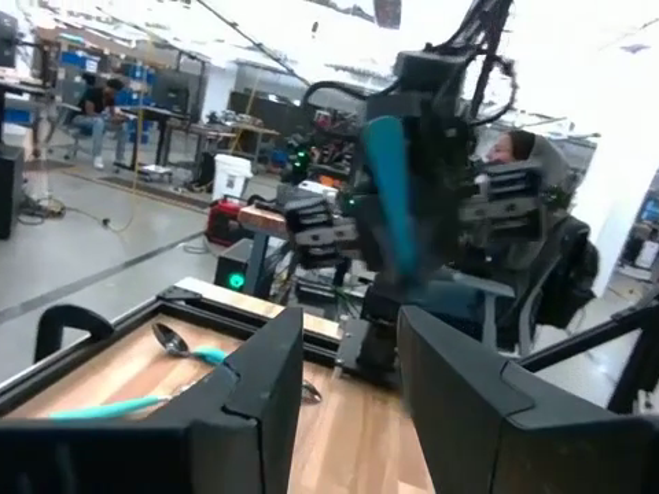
For my depth test, please say which of the point at column 8, row 166 and the point at column 549, row 74 is the farther object. Reply in plain English.
=> I think the point at column 549, row 74.
How much distance separates the camera from the point at column 10, row 196? Reply in plain English.
=> The point at column 10, row 196 sits about 299 centimetres away.
What is the depth value of the point at column 228, row 306? Reply in plain English.
=> It's about 78 centimetres away.
